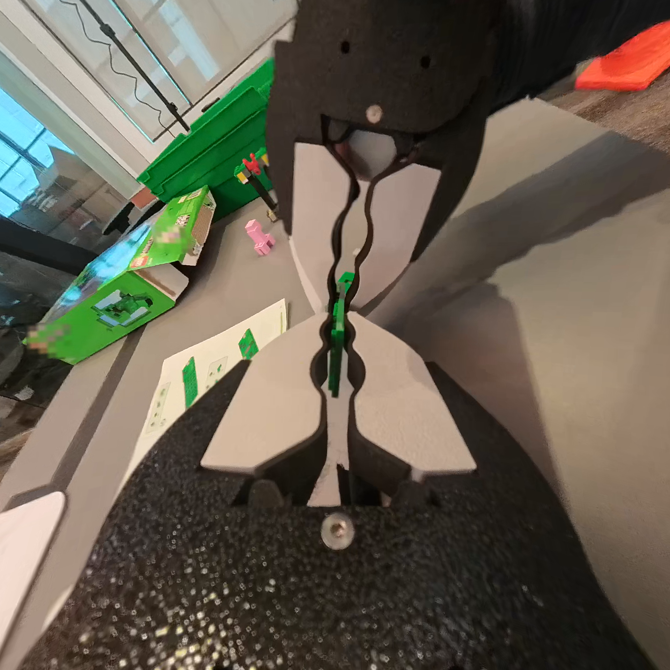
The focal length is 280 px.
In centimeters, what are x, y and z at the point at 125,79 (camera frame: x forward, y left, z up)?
(305.7, 227.5, 278.4)

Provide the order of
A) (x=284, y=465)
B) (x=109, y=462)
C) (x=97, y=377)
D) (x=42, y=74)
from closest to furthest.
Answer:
(x=284, y=465)
(x=109, y=462)
(x=97, y=377)
(x=42, y=74)

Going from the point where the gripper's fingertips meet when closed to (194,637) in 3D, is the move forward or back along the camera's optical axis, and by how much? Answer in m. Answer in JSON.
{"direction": "back", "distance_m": 0.105}

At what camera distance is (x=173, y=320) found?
405 mm

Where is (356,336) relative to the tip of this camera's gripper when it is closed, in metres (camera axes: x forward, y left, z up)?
(-0.036, -0.008, -0.010)

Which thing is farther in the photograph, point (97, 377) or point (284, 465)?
point (97, 377)

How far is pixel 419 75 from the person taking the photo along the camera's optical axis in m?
0.105

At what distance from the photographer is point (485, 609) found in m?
0.041

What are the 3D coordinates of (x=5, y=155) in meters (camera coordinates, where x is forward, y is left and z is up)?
(3.304, 3.878, 2.110)

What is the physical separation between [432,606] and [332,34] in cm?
16.3

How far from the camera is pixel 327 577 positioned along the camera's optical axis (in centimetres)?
4.4

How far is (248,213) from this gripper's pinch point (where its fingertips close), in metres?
0.449

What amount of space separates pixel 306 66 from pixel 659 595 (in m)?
0.223

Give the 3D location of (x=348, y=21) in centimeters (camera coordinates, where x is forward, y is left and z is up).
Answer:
(10.1, -0.5, 11.2)

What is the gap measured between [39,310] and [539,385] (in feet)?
12.658

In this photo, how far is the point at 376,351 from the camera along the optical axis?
100 mm

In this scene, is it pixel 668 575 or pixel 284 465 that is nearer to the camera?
pixel 284 465

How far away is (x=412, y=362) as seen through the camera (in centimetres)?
9.6

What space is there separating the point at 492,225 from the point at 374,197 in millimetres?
135

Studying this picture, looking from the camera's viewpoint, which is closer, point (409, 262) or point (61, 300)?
point (409, 262)

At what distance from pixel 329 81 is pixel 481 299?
0.144 m

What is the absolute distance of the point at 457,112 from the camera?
10.9 cm

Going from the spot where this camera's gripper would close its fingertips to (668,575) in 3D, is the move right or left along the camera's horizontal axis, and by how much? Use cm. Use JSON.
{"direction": "right", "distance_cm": 11.1}

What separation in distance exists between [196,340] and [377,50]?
318 mm

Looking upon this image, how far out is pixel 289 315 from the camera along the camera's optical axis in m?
0.278

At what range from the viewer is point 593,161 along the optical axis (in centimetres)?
20.1

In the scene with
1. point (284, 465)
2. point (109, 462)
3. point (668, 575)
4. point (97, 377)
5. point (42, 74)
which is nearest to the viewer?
point (284, 465)
